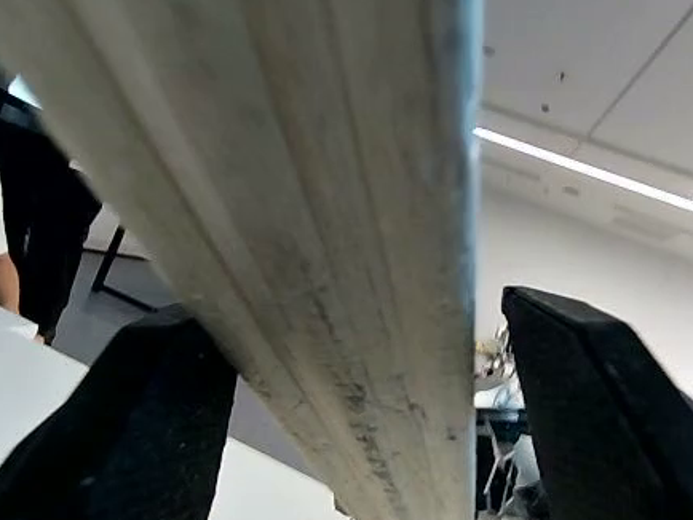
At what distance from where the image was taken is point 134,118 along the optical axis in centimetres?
5.4

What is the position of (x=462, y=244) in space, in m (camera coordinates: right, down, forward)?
(0.015, -0.002, 0.061)

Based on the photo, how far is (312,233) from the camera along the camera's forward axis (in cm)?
6.1

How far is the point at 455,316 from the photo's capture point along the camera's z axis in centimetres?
6.9

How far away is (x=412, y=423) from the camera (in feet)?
0.298

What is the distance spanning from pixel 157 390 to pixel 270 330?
0.059 feet

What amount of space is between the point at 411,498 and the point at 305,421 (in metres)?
0.041

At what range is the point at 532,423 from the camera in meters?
0.092

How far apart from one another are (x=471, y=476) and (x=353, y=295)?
73 mm

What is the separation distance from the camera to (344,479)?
0.367 feet

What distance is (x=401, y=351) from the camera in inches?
2.97

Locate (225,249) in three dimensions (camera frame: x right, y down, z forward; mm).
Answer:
(-16, -1, 63)

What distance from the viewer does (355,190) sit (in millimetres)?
57

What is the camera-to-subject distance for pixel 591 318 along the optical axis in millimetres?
73

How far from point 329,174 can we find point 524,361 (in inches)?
2.39

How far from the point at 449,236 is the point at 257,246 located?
0.024m

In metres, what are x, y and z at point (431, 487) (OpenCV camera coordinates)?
(0.020, 0.053, 0.111)
